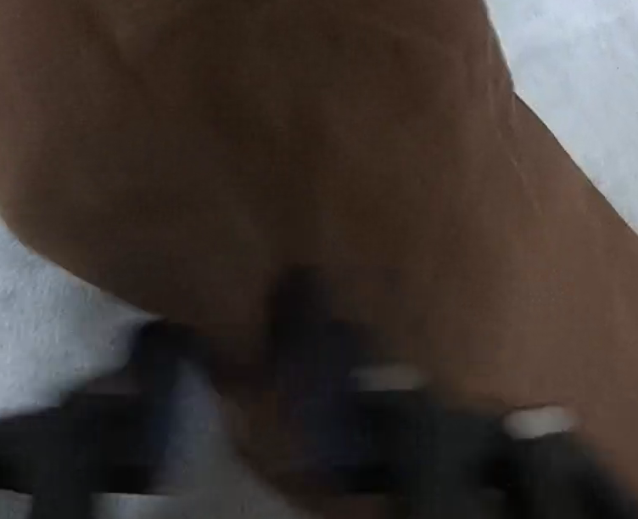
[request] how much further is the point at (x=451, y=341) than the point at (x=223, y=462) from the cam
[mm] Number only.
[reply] 36
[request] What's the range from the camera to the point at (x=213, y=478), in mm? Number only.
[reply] 138
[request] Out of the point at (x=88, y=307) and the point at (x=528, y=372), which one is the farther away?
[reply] point at (x=528, y=372)
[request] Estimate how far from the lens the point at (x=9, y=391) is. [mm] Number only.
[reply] 122
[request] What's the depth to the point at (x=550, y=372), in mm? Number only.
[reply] 193
